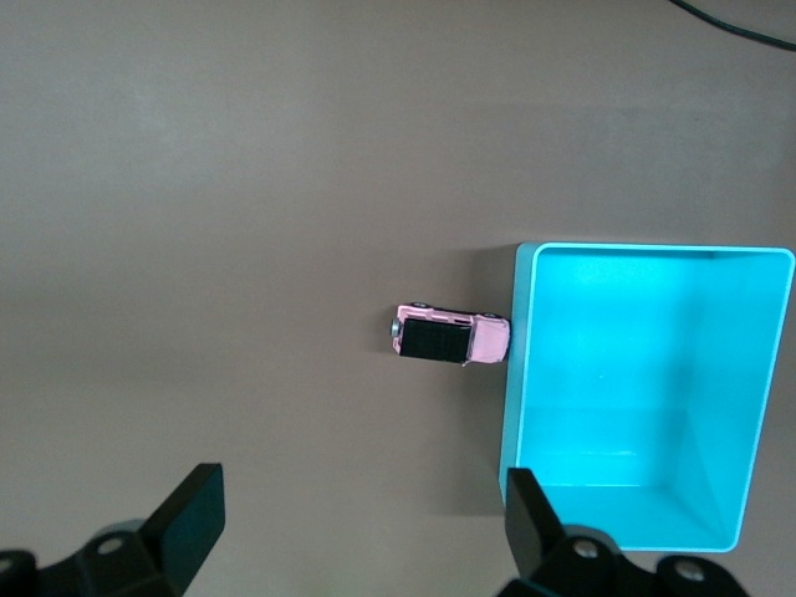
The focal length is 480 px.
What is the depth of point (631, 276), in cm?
54.0
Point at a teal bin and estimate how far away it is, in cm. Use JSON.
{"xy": [642, 355], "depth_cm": 56.0}
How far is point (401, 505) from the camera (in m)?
0.597
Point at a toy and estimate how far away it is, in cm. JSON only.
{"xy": [427, 332], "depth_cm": 50.5}
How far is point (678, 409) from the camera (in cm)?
57.6
